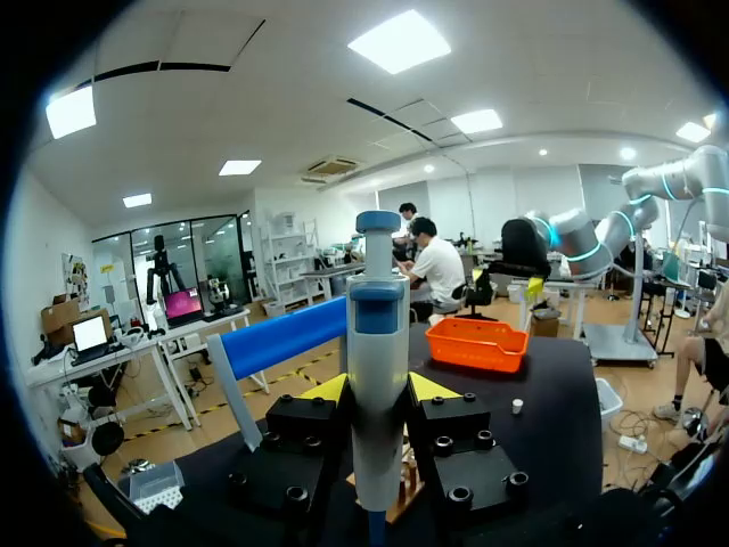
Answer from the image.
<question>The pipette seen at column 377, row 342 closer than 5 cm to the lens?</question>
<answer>no</answer>
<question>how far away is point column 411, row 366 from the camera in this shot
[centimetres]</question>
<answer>67.6 cm</answer>
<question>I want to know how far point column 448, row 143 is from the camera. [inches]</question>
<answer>131.9 in</answer>
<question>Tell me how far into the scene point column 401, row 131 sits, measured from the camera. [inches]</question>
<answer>114.5 in</answer>
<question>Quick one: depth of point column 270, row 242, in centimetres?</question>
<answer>425.3 cm</answer>
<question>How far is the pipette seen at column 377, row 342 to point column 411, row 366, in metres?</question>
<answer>0.643 m</answer>
